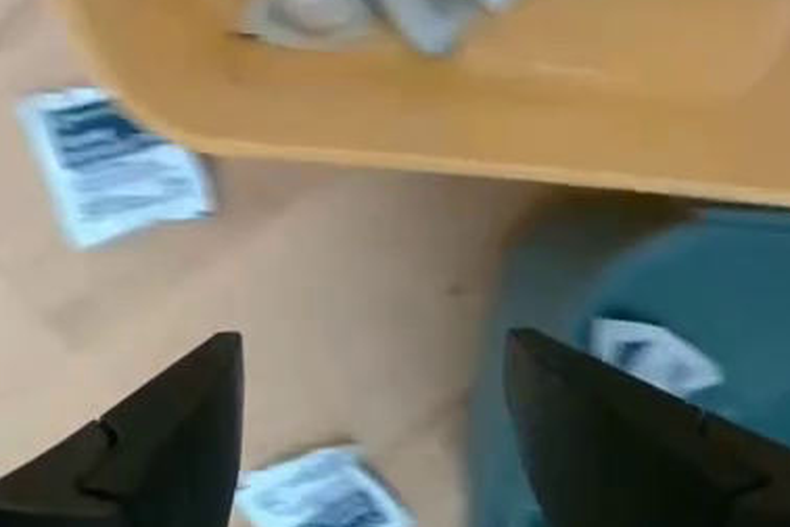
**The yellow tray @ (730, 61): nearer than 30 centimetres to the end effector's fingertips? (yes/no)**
Yes.

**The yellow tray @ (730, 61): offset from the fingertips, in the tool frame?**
Right 11.2 centimetres / up 3.6 centimetres / forward 10.3 centimetres.

